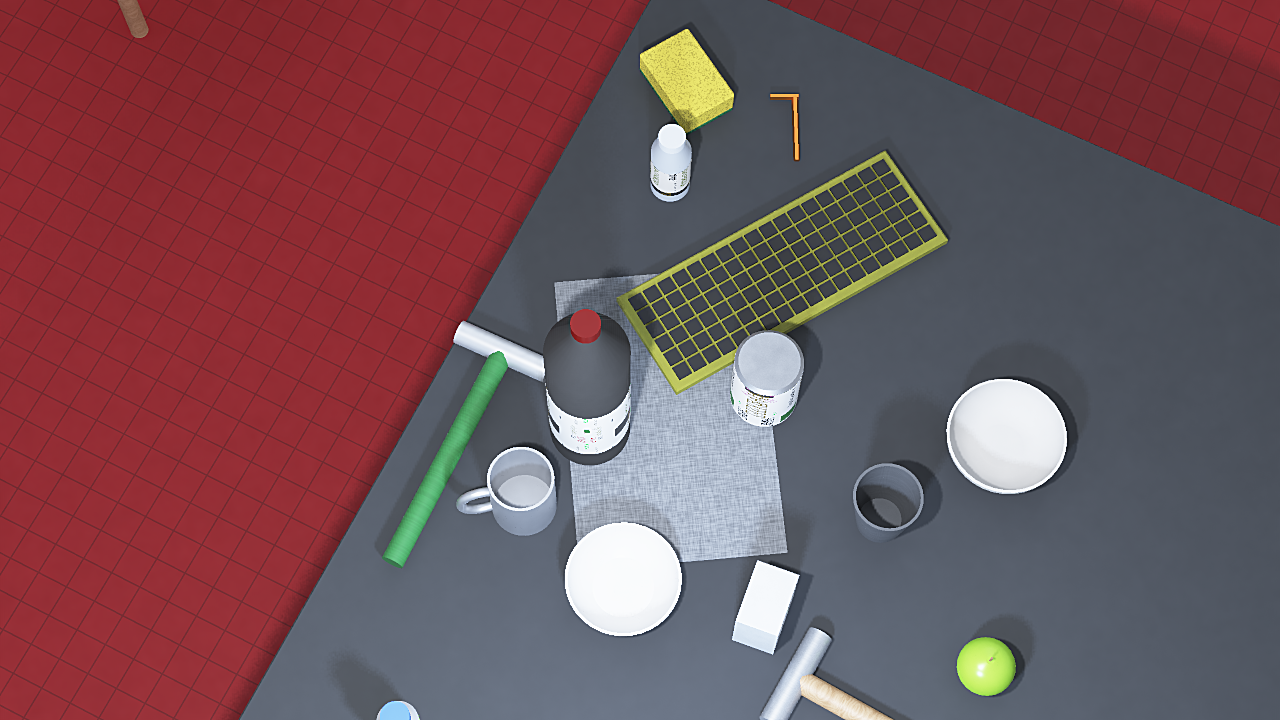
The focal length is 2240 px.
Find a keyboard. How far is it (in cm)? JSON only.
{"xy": [781, 270], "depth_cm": 250.6}
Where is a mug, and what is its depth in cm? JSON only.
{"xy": [517, 492], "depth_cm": 242.6}
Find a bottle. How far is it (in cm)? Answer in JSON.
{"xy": [588, 387], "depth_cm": 221.8}
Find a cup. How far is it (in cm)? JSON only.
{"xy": [886, 501], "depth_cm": 242.5}
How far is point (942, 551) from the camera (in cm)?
241.0
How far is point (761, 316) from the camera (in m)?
2.489
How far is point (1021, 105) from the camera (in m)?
3.507
